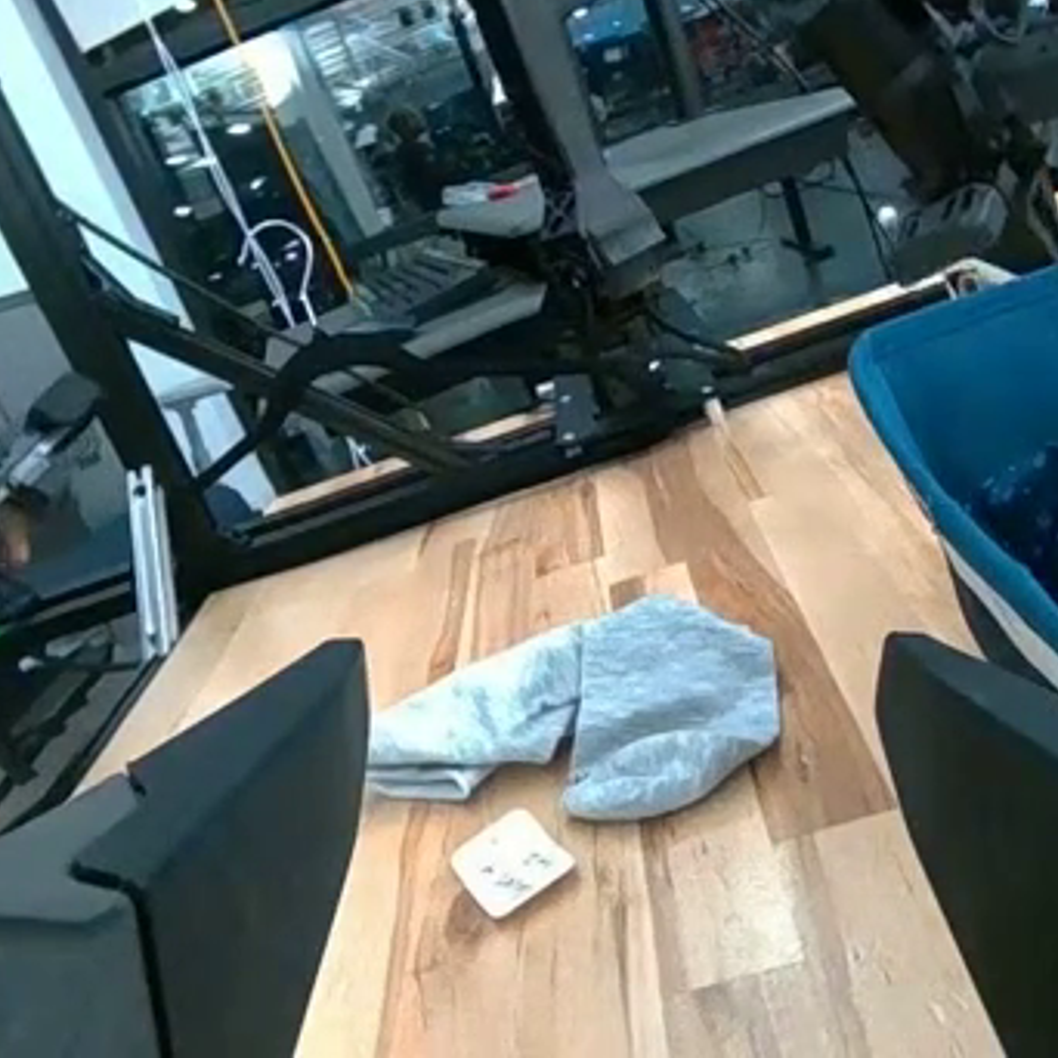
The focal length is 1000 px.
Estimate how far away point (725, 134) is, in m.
1.291
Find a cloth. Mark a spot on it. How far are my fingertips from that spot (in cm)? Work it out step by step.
Where the fingertips would meet: at (647, 673), depth ≈ 10.9 cm
Cloth: at (645, 682), depth ≈ 41.8 cm
Forward = object depth - fingertip depth = 41.8 - 10.9 = 30.9 cm
Right of the fingertips ≈ 2.9 cm
Down from the fingertips ≈ 5.6 cm
Total distance = sqrt(forward^2 + right^2 + down^2) = sqrt(30.9^2 + 2.9^2 + 5.6^2) = 31.5 cm
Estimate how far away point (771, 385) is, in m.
0.756
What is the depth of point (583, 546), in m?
0.616
